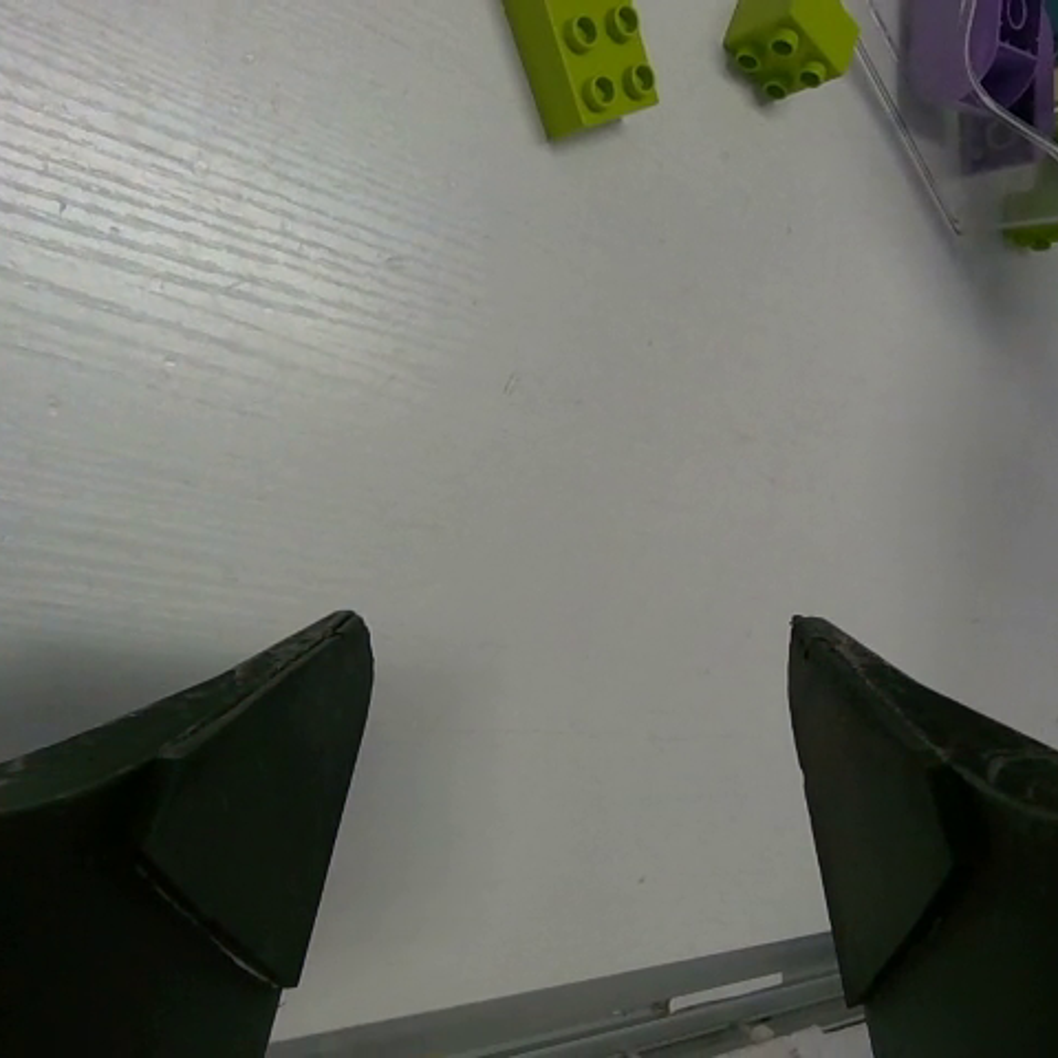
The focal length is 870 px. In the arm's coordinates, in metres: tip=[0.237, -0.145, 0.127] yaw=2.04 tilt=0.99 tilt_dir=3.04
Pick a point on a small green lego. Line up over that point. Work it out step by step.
Small green lego: at (787, 45)
Where the gripper would land: (323, 564)
Error right in the picture ≈ 0.150 m
Error up in the picture ≈ 0.166 m
Picture right, in the arm's axes = (cos(yaw), sin(yaw)) = (cos(2.04), sin(2.04)) = (-0.452, 0.892)
Picture up, in the arm's axes = (-sin(yaw), cos(yaw)) = (-0.892, -0.452)
Move = error right × picture right + error up × picture up = 0.150 × (-0.452, 0.892) + 0.166 × (-0.892, -0.452) = (-0.216, 0.059) m
Goal = tip + move = (0.237, -0.145) + (-0.216, 0.059) = (0.021, -0.086) m
Length of the move = √((-0.216)² + 0.059²) = 0.224 m
Lined up to begin with (within 0.02 m)? 0.224 ≥ 0.02, so no
